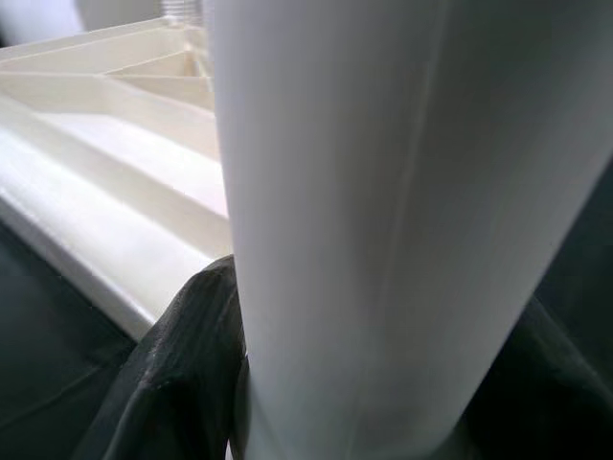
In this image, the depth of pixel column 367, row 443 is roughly 0.057 metres.
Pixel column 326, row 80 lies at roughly 0.044 metres from the camera.
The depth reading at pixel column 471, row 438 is 0.060 metres.
